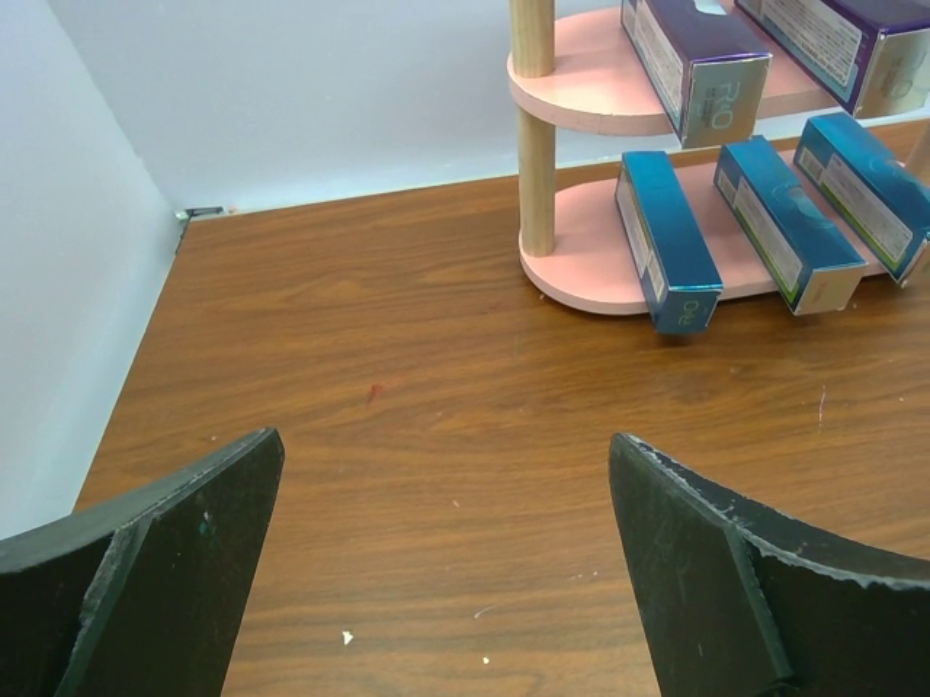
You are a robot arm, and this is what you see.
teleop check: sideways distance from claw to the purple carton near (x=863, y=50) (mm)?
216 to the right

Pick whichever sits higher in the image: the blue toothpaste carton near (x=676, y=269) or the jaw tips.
the blue toothpaste carton near (x=676, y=269)

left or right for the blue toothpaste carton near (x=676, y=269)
right

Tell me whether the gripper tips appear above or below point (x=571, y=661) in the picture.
above

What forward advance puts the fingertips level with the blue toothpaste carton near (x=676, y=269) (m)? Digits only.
0.246

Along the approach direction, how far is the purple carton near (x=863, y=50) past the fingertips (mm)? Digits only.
236

